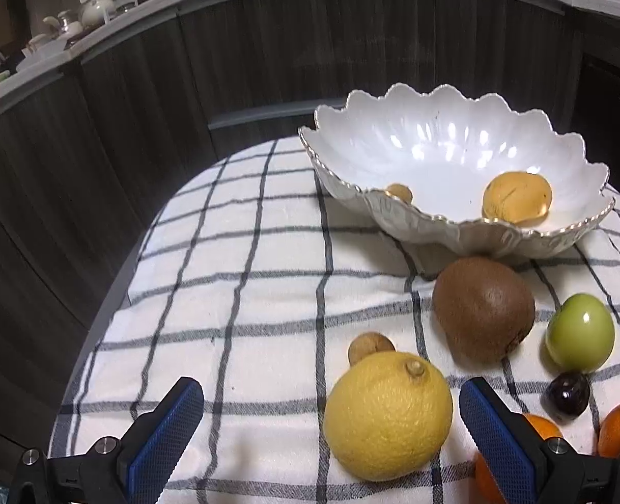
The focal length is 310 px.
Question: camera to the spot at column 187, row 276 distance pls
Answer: about 24.5 centimetres

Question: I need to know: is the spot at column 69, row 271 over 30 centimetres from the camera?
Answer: yes

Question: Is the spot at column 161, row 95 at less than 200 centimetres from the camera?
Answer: yes

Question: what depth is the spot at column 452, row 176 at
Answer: about 29.5 centimetres

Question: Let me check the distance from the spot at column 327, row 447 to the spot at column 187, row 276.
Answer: about 17.4 centimetres

